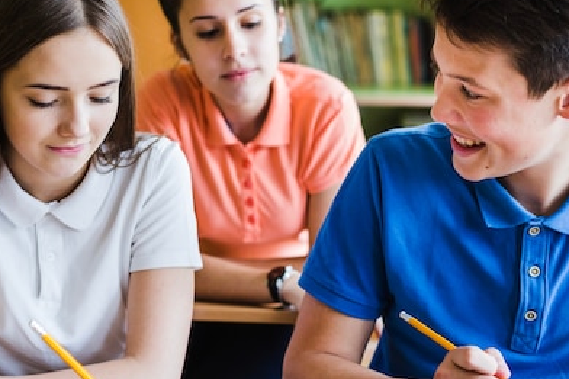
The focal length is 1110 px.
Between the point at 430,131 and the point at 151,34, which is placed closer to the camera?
the point at 430,131

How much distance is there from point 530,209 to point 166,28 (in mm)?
2776

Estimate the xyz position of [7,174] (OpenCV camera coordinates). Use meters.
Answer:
(-0.40, -0.02, 1.60)

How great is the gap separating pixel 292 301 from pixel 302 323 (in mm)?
519

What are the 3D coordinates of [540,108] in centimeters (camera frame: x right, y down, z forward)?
(32, -10, 137)

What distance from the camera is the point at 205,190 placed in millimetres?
2406

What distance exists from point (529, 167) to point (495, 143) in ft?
0.36

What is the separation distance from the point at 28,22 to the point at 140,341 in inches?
18.2

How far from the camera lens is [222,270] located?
83.5 inches

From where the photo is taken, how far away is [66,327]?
5.25ft

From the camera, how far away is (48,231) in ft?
5.27

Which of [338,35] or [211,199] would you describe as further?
[338,35]

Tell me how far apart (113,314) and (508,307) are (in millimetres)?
575

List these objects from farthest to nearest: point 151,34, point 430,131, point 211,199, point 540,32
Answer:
point 151,34, point 211,199, point 430,131, point 540,32

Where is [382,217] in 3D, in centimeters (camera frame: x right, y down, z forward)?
(13, 4, 148)

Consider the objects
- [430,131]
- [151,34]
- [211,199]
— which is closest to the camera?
[430,131]

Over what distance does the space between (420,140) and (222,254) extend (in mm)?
980

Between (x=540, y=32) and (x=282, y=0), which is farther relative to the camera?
(x=282, y=0)

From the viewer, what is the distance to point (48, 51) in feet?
5.00

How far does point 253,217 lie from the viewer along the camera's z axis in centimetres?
241

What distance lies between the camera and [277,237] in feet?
7.99

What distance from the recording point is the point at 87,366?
1465 millimetres

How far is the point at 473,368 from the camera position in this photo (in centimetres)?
121
